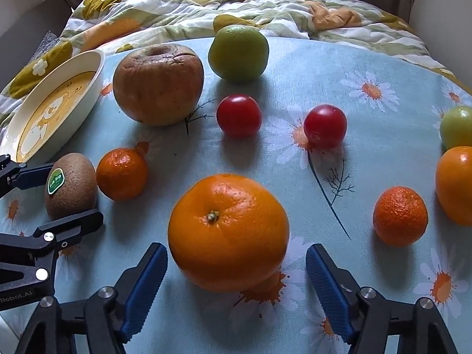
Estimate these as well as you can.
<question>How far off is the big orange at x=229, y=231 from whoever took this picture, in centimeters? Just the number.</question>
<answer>8.7</answer>
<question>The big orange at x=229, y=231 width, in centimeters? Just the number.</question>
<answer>5.3</answer>
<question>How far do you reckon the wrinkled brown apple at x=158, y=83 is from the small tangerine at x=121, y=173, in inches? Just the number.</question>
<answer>2.4</answer>
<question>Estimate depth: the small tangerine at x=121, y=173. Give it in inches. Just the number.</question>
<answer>5.0</answer>
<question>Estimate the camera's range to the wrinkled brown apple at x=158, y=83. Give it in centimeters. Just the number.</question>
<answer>12.6</answer>
